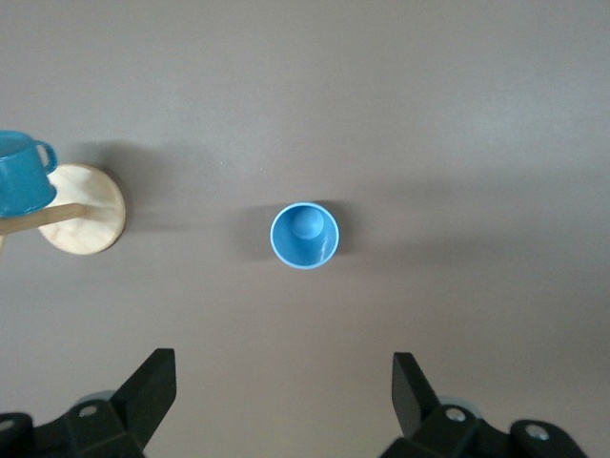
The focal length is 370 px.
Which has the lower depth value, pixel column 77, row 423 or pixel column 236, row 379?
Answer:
Pixel column 77, row 423.
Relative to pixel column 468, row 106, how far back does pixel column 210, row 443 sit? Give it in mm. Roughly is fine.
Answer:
111 millimeters.
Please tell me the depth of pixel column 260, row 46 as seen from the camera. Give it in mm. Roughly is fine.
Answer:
487 millimeters.
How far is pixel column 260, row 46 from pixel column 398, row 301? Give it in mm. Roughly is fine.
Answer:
408 millimeters.
